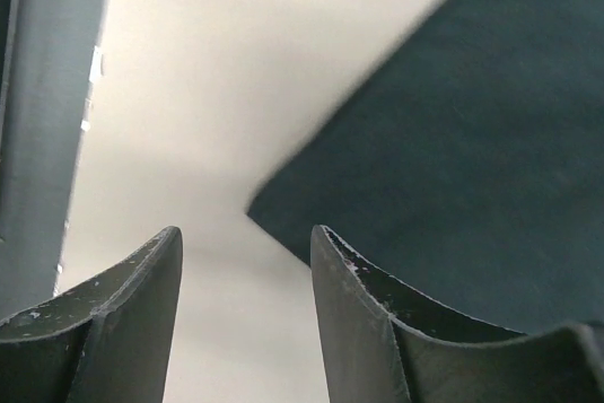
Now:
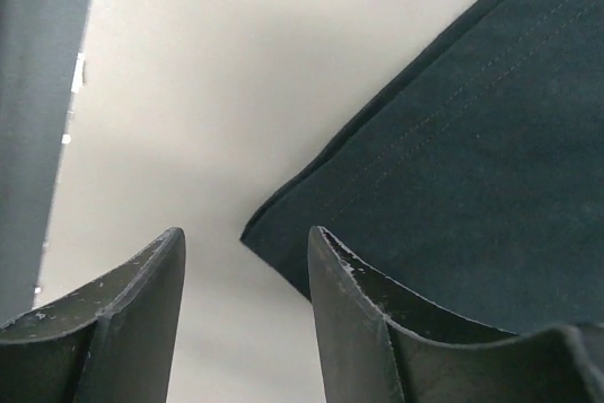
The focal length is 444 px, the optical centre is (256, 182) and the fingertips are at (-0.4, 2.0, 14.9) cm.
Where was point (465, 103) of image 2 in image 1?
[444, 81]
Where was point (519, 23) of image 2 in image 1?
[490, 7]
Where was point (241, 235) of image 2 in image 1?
[246, 209]
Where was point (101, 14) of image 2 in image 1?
[116, 10]
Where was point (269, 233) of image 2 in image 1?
[272, 208]
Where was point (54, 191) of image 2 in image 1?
[74, 175]
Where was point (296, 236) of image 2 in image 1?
[297, 211]
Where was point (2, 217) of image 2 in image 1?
[25, 202]
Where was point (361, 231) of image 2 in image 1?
[354, 202]
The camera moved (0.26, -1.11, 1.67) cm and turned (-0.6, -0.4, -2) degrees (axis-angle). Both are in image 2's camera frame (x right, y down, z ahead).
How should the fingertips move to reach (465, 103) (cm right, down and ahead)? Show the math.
In image 1: (444, 81)
Lens distortion: small
Without the rotation = (444, 81) rotated by (0.6, 0.4, 2) degrees = (452, 83)
Shift in y = 83 − 103 = -20 px
Pixels from centre = 83 − 182 = -99 px
Depth = (focal length × move down − pixels from centre × move ahead) ÷ shift = (444 × (-1.11) − (-99) × 1.67) ÷ (-20) = (-492.84 − (-165.33)) ÷ (-20) = -327.51 ÷ (-20) = 16.4 cm
Right of the camera = (x − centre x) × depth ÷ focal length = (465 − 256) × 16.4 ÷ 444 = 7.7 cm
Down from the camera = (y − centre y) × depth ÷ focal length = (103 − 182) × 16.4 ÷ 444 = -2.9 cm
From the fingertips = (right, down, depth) − fingertips = (7.7, -2.9, 16.4) − (-0.4, 2.0, 14.9) = (8.1, -4.9, 1.5) cm
Between the fingers? no
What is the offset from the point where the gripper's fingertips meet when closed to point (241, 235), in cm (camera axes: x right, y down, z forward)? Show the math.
In image 1: (246, 209)
Lens distortion: small
Without the rotation = (246, 209) rotated by (0.6, 0.4, 2) degrees = (248, 204)
Shift in y = 204 − 235 = -31 px
Pixels from centre = 204 − 182 = 22 px
Depth = (focal length × move down − pixels from centre × move ahead) ÷ shift = (444 × (-1.11) − 22 × 1.67) ÷ (-31) = (-492.84 − 36.74) ÷ (-31) = -529.58 ÷ (-31) = 17.1 cm
Right of the camera = (x − centre x) × depth ÷ focal length = (241 − 256) × 17.1 ÷ 444 = -0.6 cm
Down from the camera = (y − centre y) × depth ÷ focal length = (235 − 182) × 17.1 ÷ 444 = 2.0 cm
From the fingertips = (right, down, depth) − fingertips = (-0.6, 2.0, 17.1) − (-0.4, 2.0, 14.9) = (-0.2, 0.0, 2.2) cm
Between the fingers? maybe
